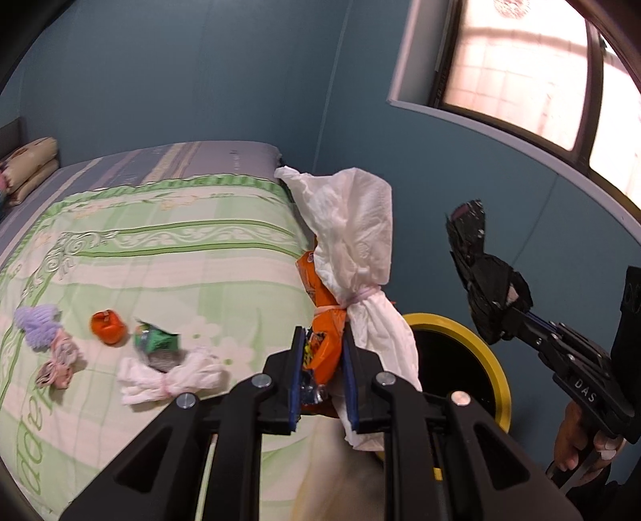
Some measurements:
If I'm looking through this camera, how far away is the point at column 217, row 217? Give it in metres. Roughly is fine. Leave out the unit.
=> 0.52
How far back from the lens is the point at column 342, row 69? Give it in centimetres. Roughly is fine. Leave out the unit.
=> 108
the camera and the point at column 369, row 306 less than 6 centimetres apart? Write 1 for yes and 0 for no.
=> 0
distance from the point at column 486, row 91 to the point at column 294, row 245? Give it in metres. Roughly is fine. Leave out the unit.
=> 0.78
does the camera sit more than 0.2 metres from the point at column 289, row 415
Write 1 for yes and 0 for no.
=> 0
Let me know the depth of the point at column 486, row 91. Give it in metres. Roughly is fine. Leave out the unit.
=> 0.48
